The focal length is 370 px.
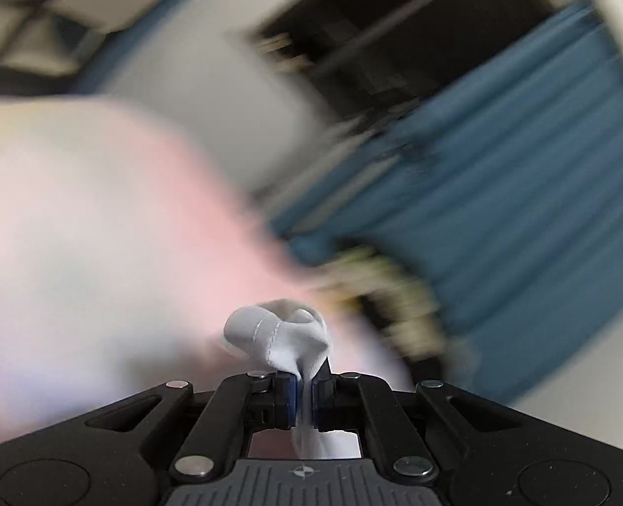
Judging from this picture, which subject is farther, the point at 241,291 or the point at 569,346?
the point at 569,346

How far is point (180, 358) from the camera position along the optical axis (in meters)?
0.208

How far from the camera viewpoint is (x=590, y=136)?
4.316ft

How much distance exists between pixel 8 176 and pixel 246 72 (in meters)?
1.392

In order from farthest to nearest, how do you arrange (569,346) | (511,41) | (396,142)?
(569,346) > (511,41) > (396,142)

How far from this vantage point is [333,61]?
4.722ft

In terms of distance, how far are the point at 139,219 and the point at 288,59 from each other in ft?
4.645

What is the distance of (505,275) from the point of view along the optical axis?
5.095 ft

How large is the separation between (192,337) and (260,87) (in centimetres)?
137.2

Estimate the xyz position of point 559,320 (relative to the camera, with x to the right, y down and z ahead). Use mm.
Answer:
(1316, 340, 1621)

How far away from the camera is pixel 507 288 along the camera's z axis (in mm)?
1568

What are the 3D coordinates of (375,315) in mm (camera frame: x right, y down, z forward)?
(217, 211, 1234)

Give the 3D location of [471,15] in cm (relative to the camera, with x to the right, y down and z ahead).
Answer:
(73.4, -109.3, 132.7)

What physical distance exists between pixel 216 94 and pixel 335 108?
1.617ft

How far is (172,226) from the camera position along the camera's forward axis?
0.900ft

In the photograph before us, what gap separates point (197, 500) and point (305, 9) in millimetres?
1729

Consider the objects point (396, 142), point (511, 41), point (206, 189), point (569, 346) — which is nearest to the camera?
point (206, 189)

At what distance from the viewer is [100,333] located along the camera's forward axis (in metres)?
0.167

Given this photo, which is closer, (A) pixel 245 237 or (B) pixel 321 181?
(A) pixel 245 237

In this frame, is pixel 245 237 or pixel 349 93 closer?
pixel 245 237

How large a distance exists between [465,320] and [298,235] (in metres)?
0.951

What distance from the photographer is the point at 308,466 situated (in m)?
0.059

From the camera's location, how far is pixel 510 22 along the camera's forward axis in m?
1.314
